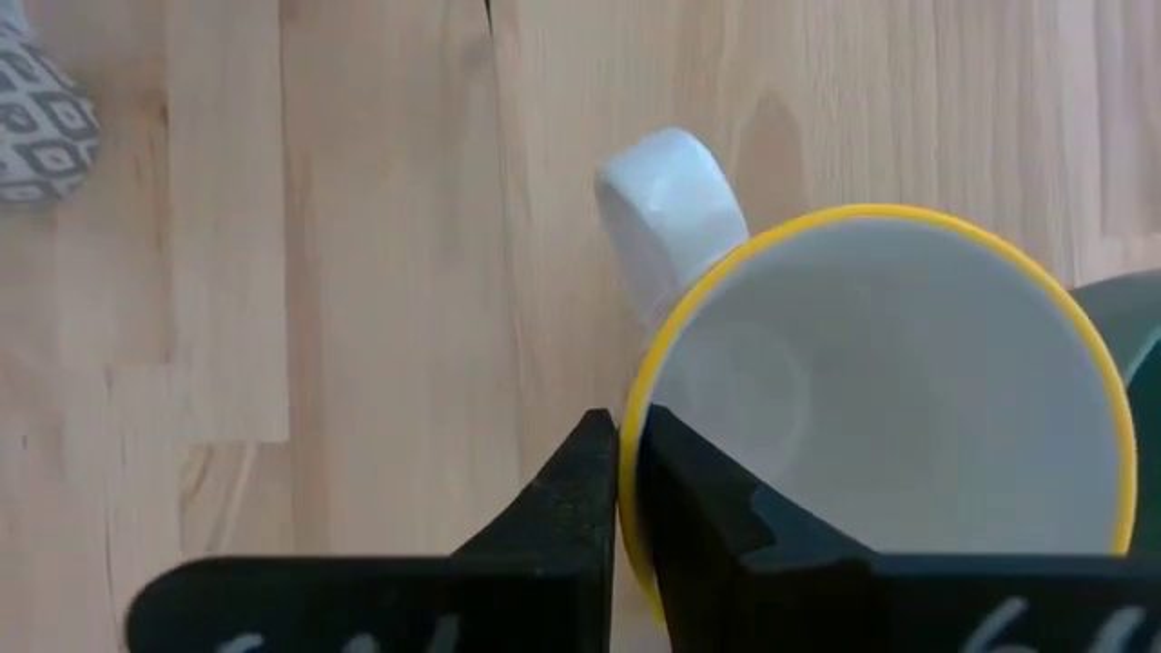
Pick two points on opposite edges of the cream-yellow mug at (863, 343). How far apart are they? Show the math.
Actual size ≈ 7.0 cm
Opposite edges: (640, 365), (1091, 321)
Size in pixels = √((1091 - 640)² + (365 - 321)²) = 453 px
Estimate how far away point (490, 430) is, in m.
0.24
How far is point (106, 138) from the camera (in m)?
0.24
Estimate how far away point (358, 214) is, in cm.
23.8
